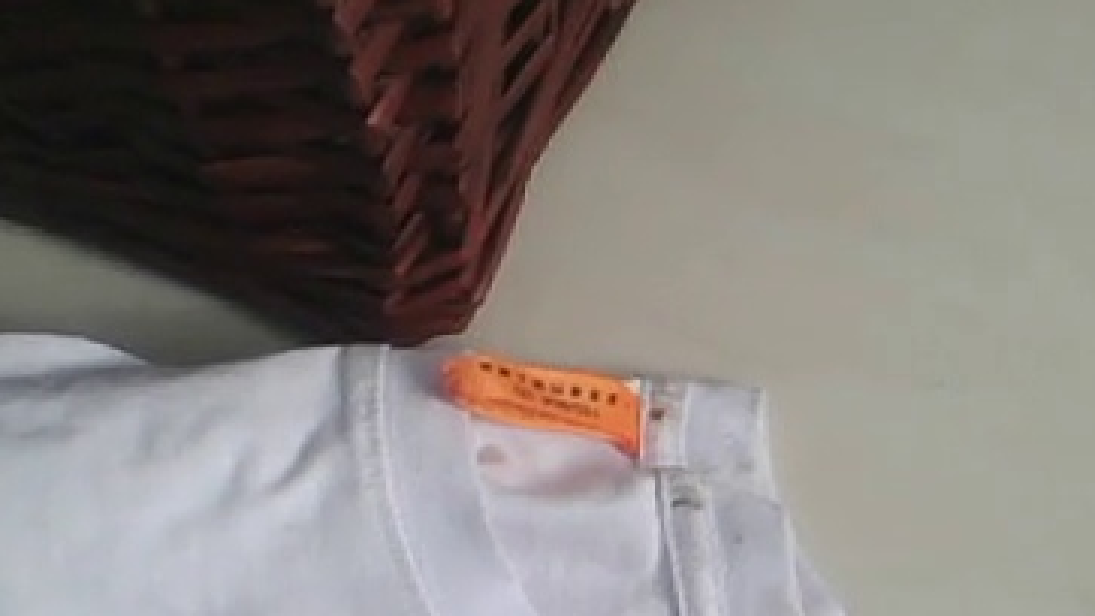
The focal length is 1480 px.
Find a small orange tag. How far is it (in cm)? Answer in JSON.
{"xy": [499, 388], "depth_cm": 31.4}
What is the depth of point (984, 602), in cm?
31.0
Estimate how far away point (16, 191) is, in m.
0.357
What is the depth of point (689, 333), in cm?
34.4
